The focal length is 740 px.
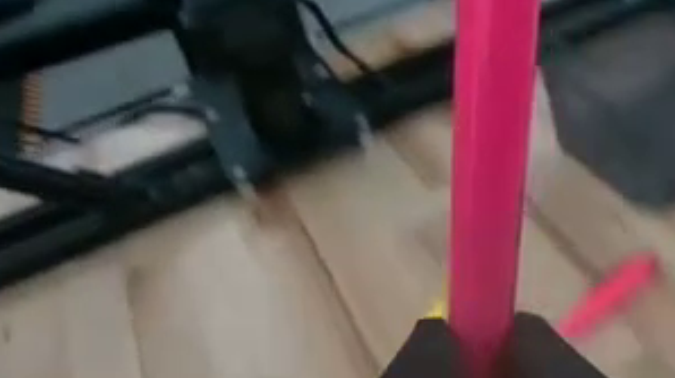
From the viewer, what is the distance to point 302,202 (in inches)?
22.72

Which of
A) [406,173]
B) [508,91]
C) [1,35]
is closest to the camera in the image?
[508,91]

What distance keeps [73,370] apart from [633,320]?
1.180 feet

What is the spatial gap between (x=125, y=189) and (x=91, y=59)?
38.1cm

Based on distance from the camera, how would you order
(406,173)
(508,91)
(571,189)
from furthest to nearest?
(406,173)
(571,189)
(508,91)

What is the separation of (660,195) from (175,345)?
0.332m

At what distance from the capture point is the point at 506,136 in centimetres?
9.1

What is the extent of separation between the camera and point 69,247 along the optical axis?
0.594 m

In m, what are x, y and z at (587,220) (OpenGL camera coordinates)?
(0.168, -0.021, -0.477)

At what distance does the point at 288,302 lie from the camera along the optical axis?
0.492 metres

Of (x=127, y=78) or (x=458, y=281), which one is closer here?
(x=458, y=281)

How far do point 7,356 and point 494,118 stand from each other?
1.697 ft

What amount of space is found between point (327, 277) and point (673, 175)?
0.237 metres

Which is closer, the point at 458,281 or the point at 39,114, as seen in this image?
the point at 458,281

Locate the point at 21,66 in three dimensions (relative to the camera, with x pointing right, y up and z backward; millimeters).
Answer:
(-359, 139, -878)

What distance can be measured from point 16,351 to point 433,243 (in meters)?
0.302

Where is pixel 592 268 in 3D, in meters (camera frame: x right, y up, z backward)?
(0.159, -0.049, -0.442)

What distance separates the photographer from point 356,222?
53.9 cm

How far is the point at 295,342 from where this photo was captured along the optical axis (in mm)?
462

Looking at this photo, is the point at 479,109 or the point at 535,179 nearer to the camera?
the point at 479,109

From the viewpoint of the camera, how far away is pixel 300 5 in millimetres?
583

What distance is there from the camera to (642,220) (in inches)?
18.25

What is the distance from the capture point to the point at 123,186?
0.587 metres
